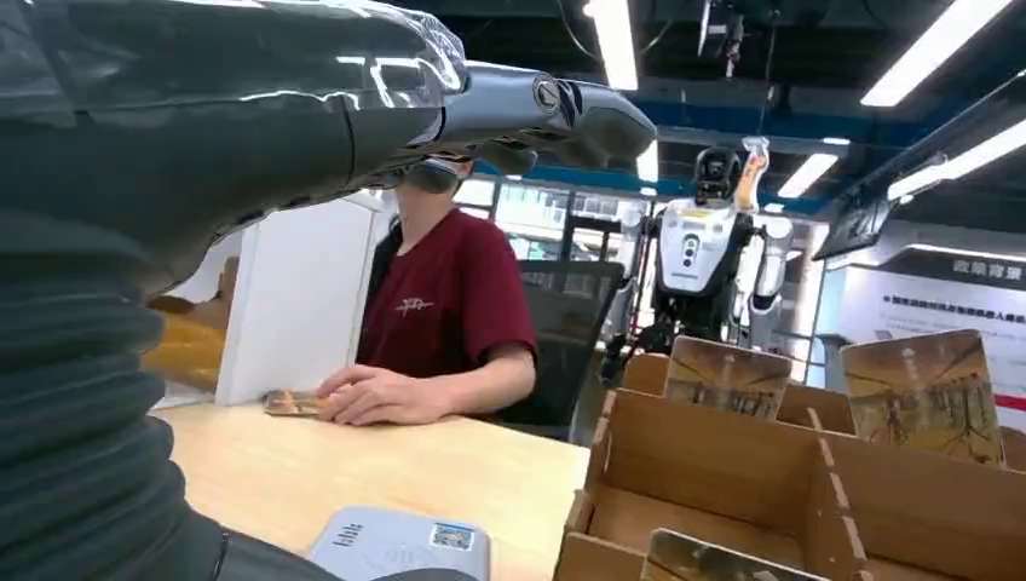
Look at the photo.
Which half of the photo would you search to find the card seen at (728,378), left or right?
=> right
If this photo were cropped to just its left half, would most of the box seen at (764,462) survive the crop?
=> no
